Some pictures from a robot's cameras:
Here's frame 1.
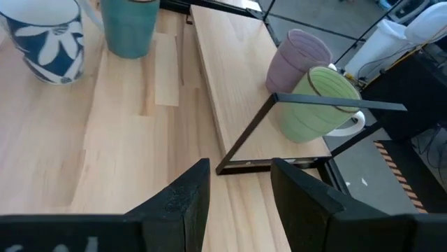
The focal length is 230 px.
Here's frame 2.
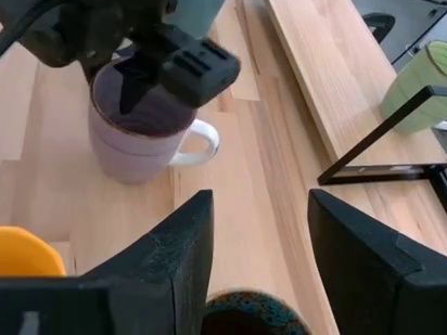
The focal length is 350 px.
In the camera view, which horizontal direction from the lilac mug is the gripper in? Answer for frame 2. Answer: Right
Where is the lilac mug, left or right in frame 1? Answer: Right
